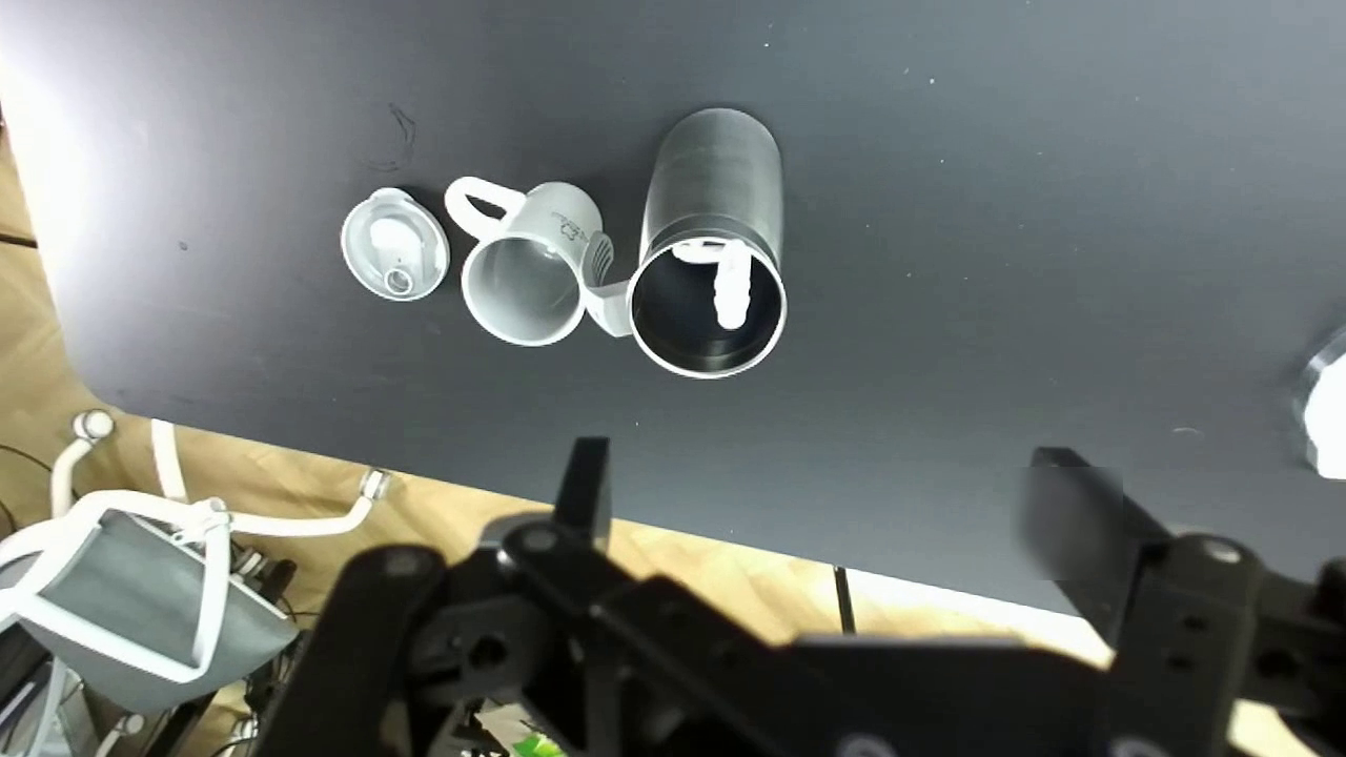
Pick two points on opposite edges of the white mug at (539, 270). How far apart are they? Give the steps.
Physical size ≈ 11.8 cm
Endpoints: (530, 191), (548, 344)
Apparent size = √((548 − 530)² + (344 − 191)²) = 154 px
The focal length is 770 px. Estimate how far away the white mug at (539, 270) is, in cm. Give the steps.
Distance from the camera = focal length × physical size ÷ apparent size = 770 × 11.8 ÷ 154 = 59.0 cm
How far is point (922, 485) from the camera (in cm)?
75.4
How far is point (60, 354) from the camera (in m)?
1.653
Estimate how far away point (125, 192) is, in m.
0.642
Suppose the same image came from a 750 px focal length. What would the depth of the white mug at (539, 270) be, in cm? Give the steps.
Distance from the camera = focal length × physical size ÷ apparent size = 750 × 11.8 ÷ 154 = 57.5 cm
